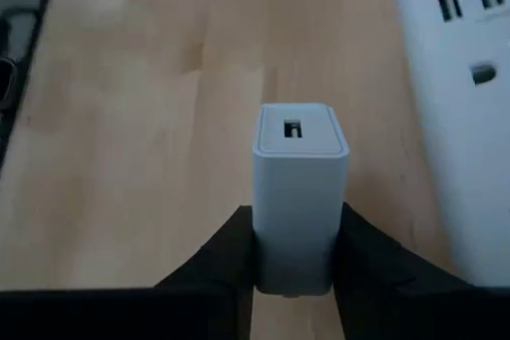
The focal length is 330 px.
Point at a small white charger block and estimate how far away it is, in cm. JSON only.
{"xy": [302, 150], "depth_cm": 7.5}
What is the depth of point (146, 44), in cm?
22.3
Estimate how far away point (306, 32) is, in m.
0.16
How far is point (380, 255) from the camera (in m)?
0.07
